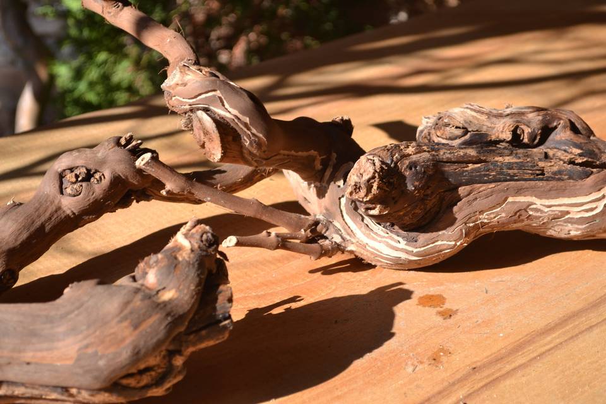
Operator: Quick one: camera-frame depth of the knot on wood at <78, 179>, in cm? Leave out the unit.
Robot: 56.6
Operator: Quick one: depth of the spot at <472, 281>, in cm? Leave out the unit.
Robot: 57.8
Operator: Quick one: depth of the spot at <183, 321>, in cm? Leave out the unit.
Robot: 47.0
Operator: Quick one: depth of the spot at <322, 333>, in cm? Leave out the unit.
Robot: 54.3
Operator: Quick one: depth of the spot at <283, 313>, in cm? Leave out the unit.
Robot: 56.1
